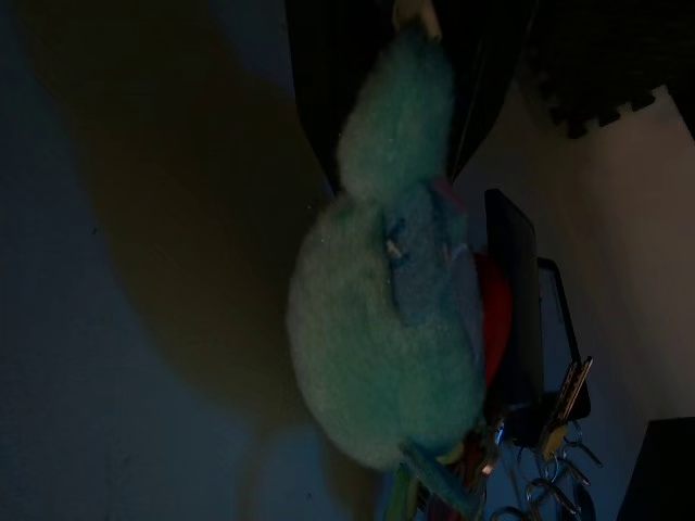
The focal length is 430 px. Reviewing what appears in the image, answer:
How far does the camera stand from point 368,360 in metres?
0.067

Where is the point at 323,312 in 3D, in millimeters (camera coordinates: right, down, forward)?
(-4, 7, 65)

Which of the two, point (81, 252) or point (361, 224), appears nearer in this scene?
point (361, 224)

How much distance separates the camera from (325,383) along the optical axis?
0.069 m

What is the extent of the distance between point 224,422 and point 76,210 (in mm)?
56

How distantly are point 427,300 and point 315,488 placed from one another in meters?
0.070

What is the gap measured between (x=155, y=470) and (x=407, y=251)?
0.070 m

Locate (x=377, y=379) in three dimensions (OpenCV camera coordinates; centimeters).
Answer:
(0.5, 1.8, 6.8)

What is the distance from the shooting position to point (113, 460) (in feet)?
0.273

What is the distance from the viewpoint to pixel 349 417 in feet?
0.234

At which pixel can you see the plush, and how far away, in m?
(379, 337), 0.066 m

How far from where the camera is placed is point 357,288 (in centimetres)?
6.4

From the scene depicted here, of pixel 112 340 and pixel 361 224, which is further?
pixel 112 340

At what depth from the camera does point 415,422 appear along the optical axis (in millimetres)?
71

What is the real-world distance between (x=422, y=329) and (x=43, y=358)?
0.069 m

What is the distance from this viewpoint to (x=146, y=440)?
88 mm

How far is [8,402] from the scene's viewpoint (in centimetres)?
7.4
